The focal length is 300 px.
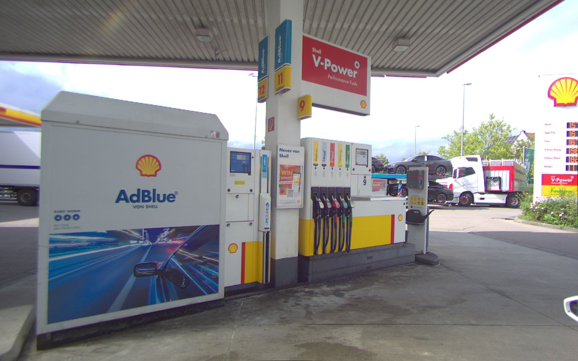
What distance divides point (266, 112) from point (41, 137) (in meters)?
2.61

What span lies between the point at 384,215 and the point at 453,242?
4066 millimetres

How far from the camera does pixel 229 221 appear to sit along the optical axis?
377cm

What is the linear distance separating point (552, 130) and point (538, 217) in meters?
4.56

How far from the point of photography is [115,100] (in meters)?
3.02

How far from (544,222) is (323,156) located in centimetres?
1335

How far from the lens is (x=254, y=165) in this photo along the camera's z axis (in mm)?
3958

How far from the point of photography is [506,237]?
9.23 metres

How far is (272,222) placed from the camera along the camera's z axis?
420cm

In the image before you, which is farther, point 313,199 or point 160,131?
point 313,199

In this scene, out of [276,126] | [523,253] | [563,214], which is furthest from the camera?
[563,214]

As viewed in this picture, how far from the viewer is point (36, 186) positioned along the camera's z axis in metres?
2.65

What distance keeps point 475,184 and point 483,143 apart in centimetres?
4356

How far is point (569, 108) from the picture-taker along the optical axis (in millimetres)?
14597

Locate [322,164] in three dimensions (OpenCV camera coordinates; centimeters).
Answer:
(49, -27, 456)

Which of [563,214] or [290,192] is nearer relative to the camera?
[290,192]

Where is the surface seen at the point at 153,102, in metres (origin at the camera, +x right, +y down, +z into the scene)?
(-1.45, -0.81, 3.13)

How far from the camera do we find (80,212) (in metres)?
2.84

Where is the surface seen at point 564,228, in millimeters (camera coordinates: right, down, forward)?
(10489, 1686, 11363)

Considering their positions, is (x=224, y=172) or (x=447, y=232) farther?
(x=447, y=232)

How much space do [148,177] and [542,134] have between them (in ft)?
60.6

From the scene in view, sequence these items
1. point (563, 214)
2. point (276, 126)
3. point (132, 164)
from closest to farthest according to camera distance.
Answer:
point (132, 164), point (276, 126), point (563, 214)

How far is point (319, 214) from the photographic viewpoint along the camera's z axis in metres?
4.54
